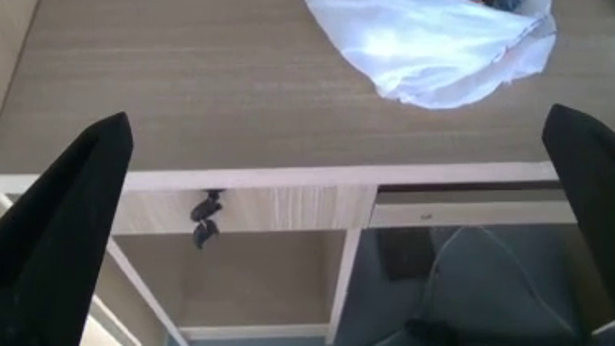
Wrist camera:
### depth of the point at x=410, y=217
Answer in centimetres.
54.8 centimetres

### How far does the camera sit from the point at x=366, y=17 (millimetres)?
421 millimetres

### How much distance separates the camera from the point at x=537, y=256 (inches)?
45.4 inches

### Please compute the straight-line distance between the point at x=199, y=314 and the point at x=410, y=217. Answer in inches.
21.5 inches

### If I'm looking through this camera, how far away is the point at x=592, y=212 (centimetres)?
11.4 centimetres

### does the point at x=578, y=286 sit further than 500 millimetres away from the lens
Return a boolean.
true

